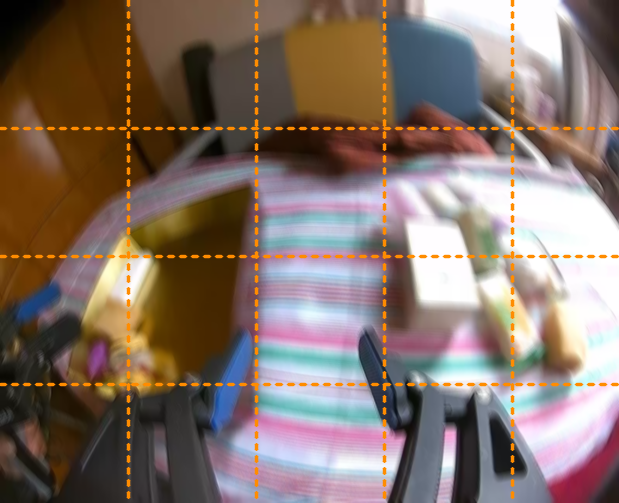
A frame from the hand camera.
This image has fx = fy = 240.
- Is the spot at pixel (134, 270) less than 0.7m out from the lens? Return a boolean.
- true
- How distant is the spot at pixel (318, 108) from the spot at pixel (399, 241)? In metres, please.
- 0.784m
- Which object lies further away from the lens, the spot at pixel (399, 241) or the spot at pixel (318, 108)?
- the spot at pixel (318, 108)
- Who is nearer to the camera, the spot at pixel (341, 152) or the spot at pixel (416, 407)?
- the spot at pixel (416, 407)
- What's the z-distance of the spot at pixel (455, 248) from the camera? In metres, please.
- 0.181m
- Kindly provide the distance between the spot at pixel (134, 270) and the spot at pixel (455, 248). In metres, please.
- 0.425m
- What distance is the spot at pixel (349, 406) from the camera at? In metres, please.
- 0.165m
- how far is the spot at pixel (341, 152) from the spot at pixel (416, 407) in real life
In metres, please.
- 0.355m
